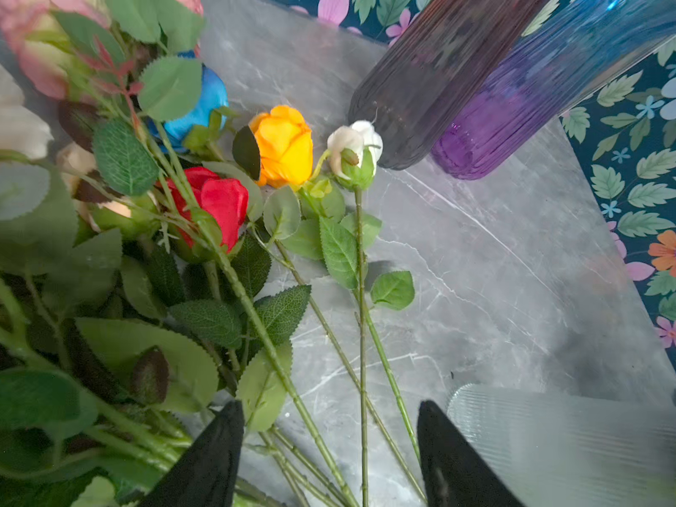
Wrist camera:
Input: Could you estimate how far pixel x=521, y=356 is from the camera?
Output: 335 mm
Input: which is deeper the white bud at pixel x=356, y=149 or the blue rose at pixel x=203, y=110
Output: the white bud
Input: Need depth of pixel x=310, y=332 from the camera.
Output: 228 mm
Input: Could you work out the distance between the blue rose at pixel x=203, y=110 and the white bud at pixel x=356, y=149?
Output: 115 mm
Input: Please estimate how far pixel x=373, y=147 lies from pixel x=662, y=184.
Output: 670 mm
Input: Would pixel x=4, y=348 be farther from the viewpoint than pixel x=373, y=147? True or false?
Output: false
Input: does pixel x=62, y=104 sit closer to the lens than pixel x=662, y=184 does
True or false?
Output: true
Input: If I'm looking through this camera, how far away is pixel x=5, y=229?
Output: 116 mm
